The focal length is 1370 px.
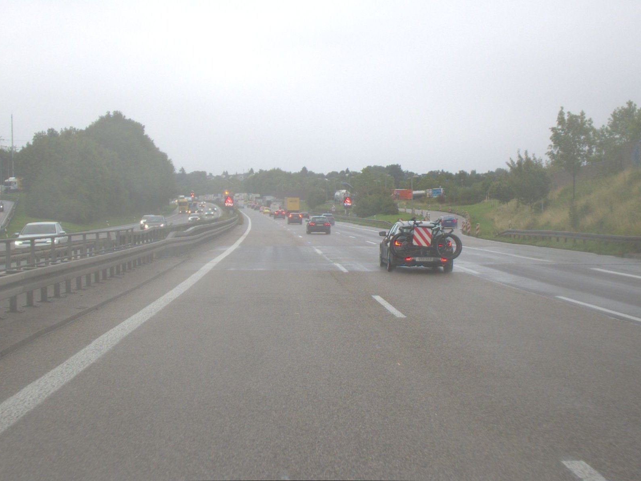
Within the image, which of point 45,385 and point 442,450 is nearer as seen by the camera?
point 442,450

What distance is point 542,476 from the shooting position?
829 centimetres

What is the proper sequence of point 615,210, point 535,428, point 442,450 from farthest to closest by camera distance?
point 615,210 → point 535,428 → point 442,450

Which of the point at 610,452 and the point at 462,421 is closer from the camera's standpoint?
the point at 610,452

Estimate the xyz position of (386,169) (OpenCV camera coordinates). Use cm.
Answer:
(174, -187, 3650)

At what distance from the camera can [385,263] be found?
3652 cm

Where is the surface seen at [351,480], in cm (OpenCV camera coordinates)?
(19, 141, 814)

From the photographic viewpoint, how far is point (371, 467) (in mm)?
8469

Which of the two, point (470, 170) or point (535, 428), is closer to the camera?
point (535, 428)

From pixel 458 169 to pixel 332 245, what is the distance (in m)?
3.86

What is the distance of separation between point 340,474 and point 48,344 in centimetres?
860

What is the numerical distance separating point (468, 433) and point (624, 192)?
72373 mm

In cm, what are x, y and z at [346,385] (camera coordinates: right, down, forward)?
(23, 131, 1243)

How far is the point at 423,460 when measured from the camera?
867cm

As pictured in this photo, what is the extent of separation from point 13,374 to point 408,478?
618cm

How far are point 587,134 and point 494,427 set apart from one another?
2763 inches

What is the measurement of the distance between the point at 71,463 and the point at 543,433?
11.2 ft

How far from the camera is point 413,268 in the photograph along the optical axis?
3643 cm

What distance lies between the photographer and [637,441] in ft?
32.0

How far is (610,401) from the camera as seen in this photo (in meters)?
11.7

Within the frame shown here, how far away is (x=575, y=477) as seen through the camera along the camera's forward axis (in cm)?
819

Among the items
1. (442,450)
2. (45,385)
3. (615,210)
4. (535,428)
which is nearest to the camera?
(442,450)

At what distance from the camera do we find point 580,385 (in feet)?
42.6
